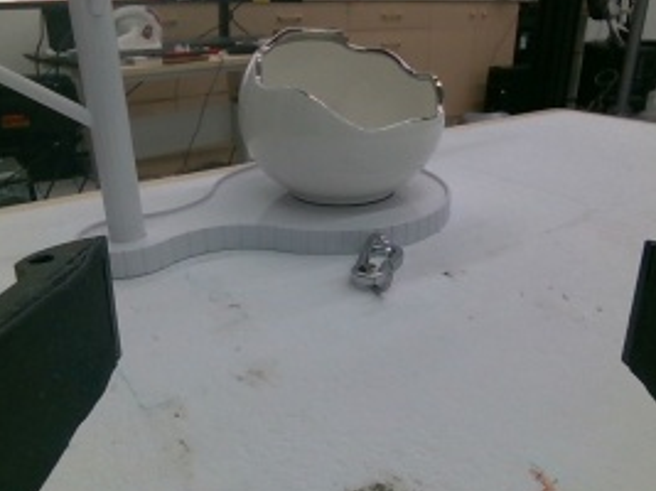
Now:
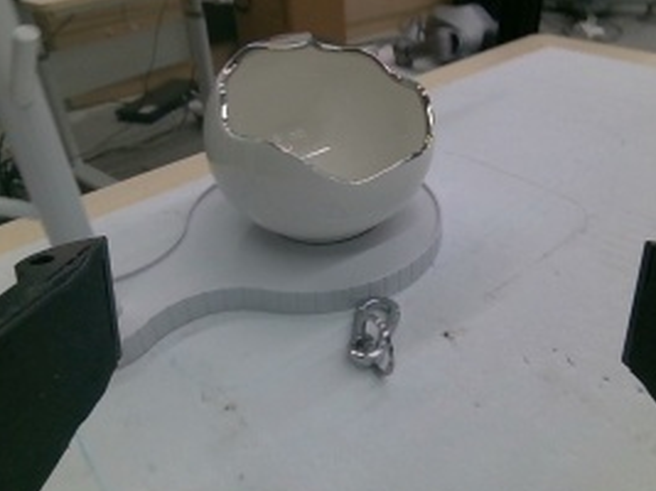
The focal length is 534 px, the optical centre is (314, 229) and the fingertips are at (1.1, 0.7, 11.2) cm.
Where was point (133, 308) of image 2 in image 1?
[158, 233]
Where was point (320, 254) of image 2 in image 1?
[334, 211]
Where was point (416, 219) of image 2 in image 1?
[426, 194]
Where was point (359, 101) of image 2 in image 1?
[379, 94]
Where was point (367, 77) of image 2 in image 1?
[386, 71]
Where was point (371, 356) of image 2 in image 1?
[372, 276]
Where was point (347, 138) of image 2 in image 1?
[366, 110]
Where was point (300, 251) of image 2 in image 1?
[317, 209]
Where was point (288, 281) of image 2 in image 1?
[302, 224]
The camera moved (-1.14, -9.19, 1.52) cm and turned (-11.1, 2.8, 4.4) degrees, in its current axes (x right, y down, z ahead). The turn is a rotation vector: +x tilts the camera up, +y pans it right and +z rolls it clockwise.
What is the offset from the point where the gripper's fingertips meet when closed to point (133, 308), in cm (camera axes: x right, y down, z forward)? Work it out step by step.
Same point in image 1: (158, 233)
Lens distortion: small
Without the rotation = (158, 233) rotated by (11.1, -2.8, -4.4) degrees = (123, 141)
Parallax in y = 141 - 308 = -167 px
Pixels from centre = 141 - 229 = -88 px
Depth = (focal length * move down - pixels from centre * move ahead) / parallax = (534 * (-9.19) - (-88) * 1.52) / (-167) = (-4907.46 - (-133.76)) / (-167) = -4773.7 / (-167) = 28.6 cm
Right of the camera = (x - centre x) * depth / focal length = (133 - 314) * 28.6 / 534 = -9.7 cm
Down from the camera = (y - centre y) * depth / focal length = (308 - 229) * 28.6 / 534 = 4.2 cm
Offset = (right, down, depth) - fingertips = (-9.7, 4.2, 28.6) - (1.1, 0.7, 11.2) = (-10.8, 3.5, 17.4) cm
Between the fingers? no
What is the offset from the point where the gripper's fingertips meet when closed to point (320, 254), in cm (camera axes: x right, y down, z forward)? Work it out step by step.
Same point in image 1: (334, 211)
Lens distortion: small
Without the rotation = (334, 211) rotated by (11.1, -2.8, -4.4) degrees = (302, 105)
Parallax in y = 105 - 254 = -149 px
Pixels from centre = 105 - 229 = -124 px
Depth = (focal length * move down - pixels from centre * move ahead) / parallax = (534 * (-9.19) - (-124) * 1.52) / (-149) = (-4907.46 - (-188.48)) / (-149) = -4718.98 / (-149) = 31.7 cm
Right of the camera = (x - centre x) * depth / focal length = (320 - 314) * 31.7 / 534 = 0.4 cm
Down from the camera = (y - centre y) * depth / focal length = (254 - 229) * 31.7 / 534 = 1.5 cm
Offset = (right, down, depth) - fingertips = (0.4, 1.5, 31.7) - (1.1, 0.7, 11.2) = (-0.7, 0.8, 20.5) cm
Between the fingers? no
